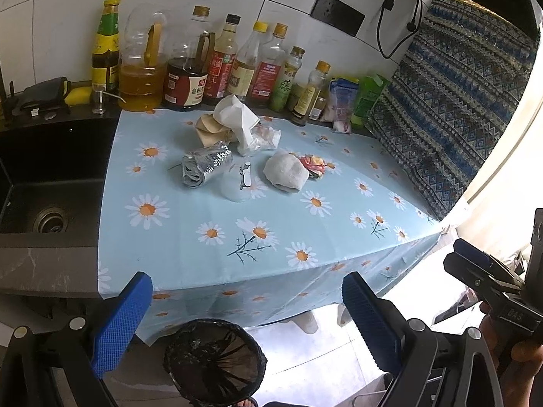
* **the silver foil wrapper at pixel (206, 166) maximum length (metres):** 0.088
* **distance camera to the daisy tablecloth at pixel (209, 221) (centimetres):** 35.3
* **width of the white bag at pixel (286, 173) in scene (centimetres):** 8.6
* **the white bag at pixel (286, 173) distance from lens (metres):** 0.421
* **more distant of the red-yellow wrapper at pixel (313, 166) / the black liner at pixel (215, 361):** black liner
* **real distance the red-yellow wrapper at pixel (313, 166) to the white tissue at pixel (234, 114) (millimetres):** 198
